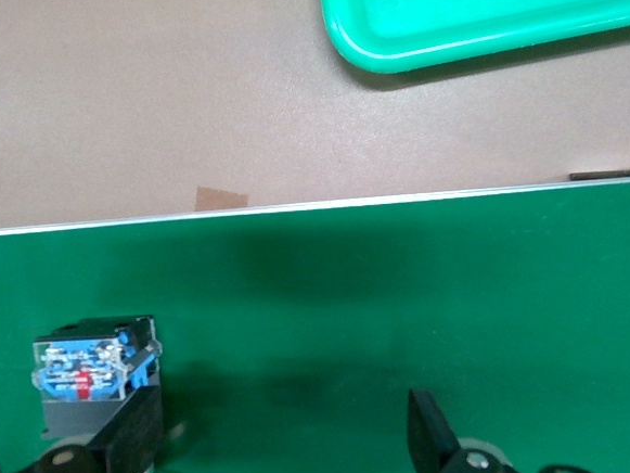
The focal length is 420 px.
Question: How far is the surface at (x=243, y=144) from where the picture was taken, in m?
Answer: 0.23 m.

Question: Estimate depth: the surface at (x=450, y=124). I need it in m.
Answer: 0.22 m.

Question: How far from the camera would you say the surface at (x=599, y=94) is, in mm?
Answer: 212 mm.

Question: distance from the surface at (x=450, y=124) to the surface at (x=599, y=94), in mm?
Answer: 75 mm.

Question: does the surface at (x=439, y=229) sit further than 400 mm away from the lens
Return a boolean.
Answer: False

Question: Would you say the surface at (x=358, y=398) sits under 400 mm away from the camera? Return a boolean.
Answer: True

